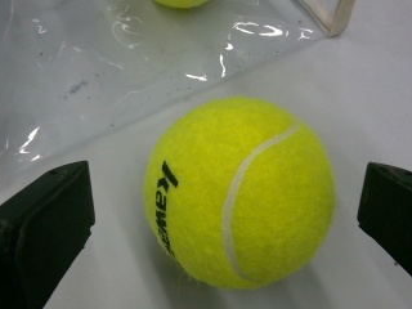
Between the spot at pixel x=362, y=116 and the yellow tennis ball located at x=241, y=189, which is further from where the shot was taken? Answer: The more distant is the spot at pixel x=362, y=116.
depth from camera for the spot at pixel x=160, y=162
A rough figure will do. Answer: 9 cm or so.
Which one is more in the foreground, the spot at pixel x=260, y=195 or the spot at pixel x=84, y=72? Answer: The spot at pixel x=260, y=195, by the look of it.
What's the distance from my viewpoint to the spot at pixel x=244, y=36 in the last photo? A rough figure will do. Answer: Roughly 18 cm.
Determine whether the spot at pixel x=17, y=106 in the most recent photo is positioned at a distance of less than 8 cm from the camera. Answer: No
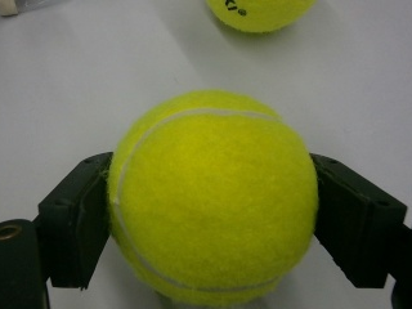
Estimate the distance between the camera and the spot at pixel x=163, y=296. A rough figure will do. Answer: I'd say 11 cm.
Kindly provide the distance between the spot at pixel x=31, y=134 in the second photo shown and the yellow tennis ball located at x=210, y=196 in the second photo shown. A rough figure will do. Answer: 11 cm or so.
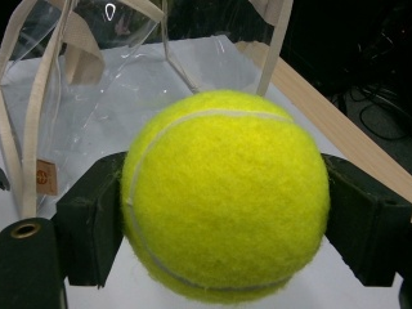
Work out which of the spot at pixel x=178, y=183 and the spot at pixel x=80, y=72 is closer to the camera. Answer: The spot at pixel x=178, y=183.
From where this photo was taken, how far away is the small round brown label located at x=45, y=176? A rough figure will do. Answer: Depth: 24 cm.
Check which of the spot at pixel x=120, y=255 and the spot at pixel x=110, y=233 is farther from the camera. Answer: The spot at pixel x=120, y=255 is the more distant one.
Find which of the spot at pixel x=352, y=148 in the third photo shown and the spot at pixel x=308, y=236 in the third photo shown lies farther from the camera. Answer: The spot at pixel x=352, y=148 in the third photo shown is further.
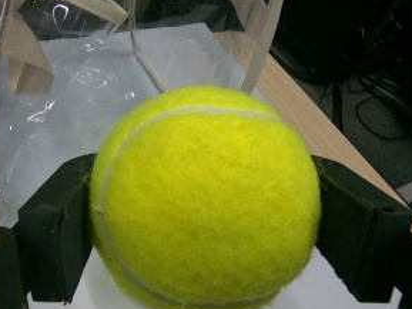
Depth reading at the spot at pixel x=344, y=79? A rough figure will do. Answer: 171 cm, roughly.
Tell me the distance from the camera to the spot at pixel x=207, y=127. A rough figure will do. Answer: Roughly 7 cm.
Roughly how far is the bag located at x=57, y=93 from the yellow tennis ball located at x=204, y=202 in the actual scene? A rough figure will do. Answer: Just about 33 cm.
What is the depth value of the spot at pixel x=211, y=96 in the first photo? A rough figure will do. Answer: Depth: 16 cm.
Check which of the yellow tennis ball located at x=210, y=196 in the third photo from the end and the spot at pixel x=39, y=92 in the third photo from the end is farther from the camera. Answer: That's the spot at pixel x=39, y=92 in the third photo from the end.
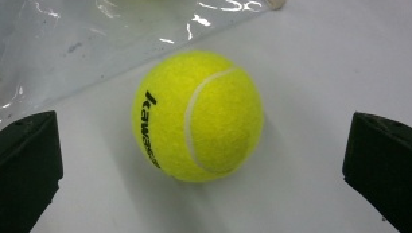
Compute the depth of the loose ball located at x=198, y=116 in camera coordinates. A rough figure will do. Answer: Around 12 cm.
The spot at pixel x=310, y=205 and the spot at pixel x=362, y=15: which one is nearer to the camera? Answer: Looks like the spot at pixel x=310, y=205.
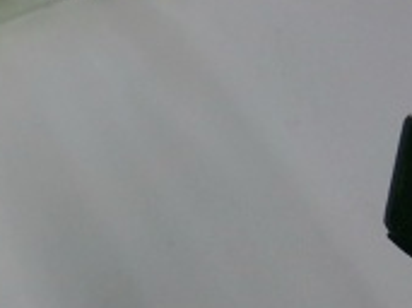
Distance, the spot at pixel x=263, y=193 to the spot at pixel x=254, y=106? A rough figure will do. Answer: That's roughly 5 cm.
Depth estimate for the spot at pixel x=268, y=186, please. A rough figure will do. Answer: Around 28 cm.
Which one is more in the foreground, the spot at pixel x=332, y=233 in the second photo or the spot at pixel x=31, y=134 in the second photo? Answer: The spot at pixel x=332, y=233 in the second photo is closer.
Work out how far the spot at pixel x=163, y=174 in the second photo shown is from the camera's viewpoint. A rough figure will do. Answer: I'd estimate 7 cm.
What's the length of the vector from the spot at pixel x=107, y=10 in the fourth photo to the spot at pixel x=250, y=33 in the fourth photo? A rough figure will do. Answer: They're about 11 cm apart.
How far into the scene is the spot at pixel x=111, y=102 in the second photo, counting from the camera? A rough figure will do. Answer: Close to 14 cm.
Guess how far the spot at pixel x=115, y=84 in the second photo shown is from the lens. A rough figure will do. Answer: About 15 cm from the camera.
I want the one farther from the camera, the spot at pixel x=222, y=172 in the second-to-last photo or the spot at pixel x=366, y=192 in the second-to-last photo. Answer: It's the spot at pixel x=222, y=172 in the second-to-last photo.
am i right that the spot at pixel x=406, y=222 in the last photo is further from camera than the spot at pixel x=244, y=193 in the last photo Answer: No
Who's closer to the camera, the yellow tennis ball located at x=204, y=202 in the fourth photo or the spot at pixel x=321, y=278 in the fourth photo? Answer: Should be the yellow tennis ball located at x=204, y=202 in the fourth photo.
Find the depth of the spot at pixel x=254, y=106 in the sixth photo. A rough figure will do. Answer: 30 cm, roughly.
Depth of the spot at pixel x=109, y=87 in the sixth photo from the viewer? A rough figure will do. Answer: Depth: 28 cm.
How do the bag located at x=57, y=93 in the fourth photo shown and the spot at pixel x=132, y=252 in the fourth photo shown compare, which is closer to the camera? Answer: The closer one is the spot at pixel x=132, y=252 in the fourth photo shown.
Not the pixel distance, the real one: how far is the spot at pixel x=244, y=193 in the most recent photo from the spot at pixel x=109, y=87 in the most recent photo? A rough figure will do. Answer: Straight line: 9 cm.
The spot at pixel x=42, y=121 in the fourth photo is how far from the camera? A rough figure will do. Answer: That's 31 cm.
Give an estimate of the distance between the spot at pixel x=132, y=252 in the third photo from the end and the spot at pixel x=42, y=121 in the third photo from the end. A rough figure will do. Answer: Around 29 cm.
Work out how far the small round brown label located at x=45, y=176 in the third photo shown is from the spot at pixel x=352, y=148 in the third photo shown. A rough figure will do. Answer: Around 40 cm, point to point.
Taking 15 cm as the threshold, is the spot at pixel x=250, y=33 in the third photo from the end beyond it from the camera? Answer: Yes
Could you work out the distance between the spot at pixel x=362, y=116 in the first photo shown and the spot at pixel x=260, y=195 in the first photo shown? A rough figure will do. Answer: approx 11 cm
